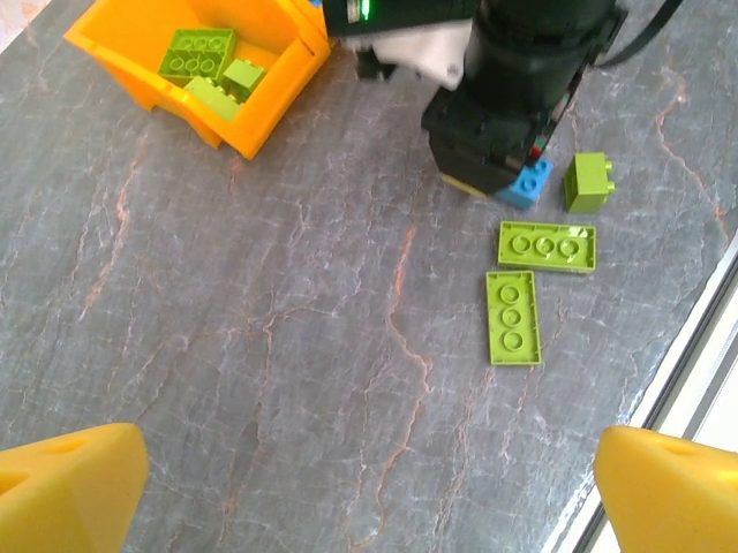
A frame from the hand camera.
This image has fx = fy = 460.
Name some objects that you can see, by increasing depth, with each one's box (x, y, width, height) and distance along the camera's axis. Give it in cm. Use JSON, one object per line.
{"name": "green toy brick", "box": [565, 152, 51, 61], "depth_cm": 30.4}
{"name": "green toy brick", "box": [487, 271, 55, 94], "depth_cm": 30.5}
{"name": "green toy brick", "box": [498, 221, 98, 52], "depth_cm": 31.7}
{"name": "green toy brick", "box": [186, 76, 55, 45], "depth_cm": 38.1}
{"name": "green toy brick", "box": [224, 60, 42, 41], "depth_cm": 38.2}
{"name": "orange plastic bin", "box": [66, 0, 264, 159], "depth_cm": 40.5}
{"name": "green toy brick", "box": [158, 29, 78, 59], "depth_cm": 41.4}

